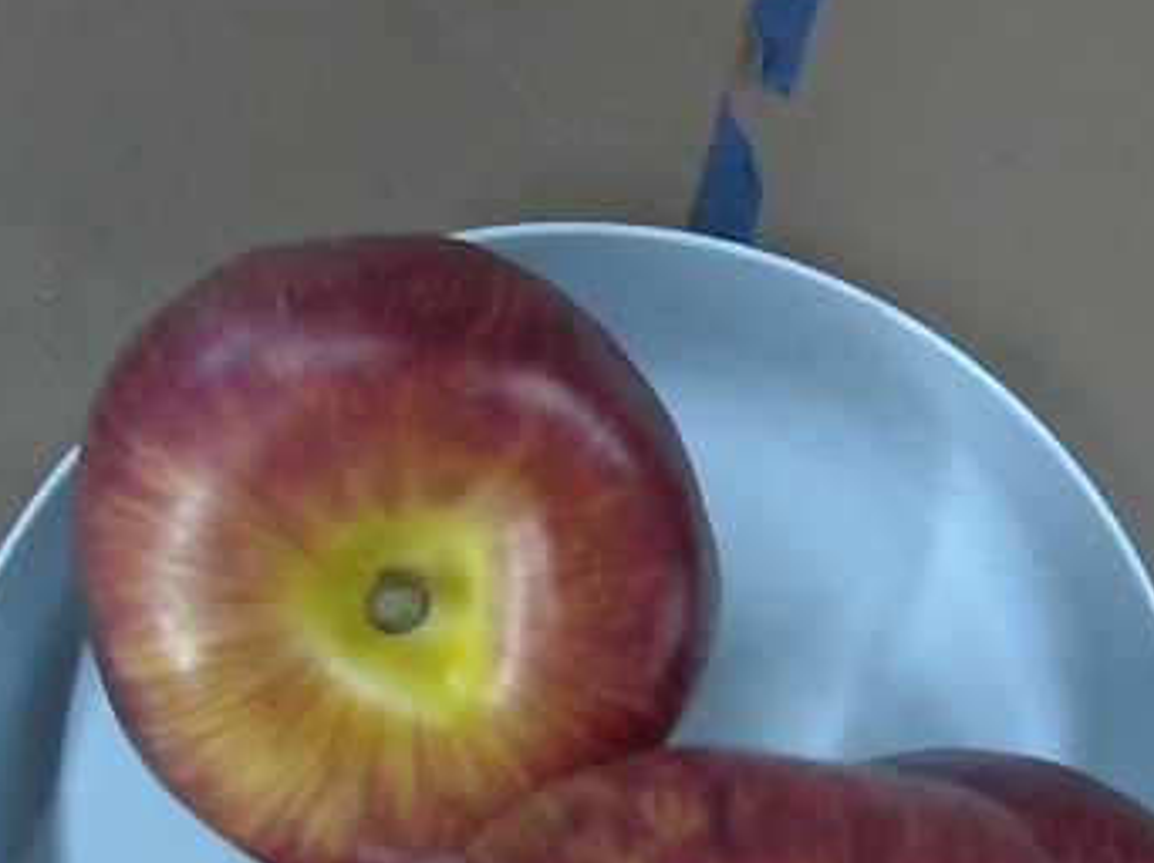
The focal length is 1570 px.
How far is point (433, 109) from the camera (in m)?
0.231
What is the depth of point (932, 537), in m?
0.235
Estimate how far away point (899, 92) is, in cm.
23.4
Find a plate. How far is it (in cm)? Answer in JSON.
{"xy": [936, 584], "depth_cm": 23.7}
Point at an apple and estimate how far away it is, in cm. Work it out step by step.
Pixel: (396, 551)
Endpoints: (116, 703), (643, 380)
Span in pixels = sqrt((643 - 116)^2 + (703 - 380)^2) = 618 px
Real span ≈ 6.8 cm
Depth = focal length * real span / span in pixels = 1570 * 6.8 / 618 = 17.3 cm
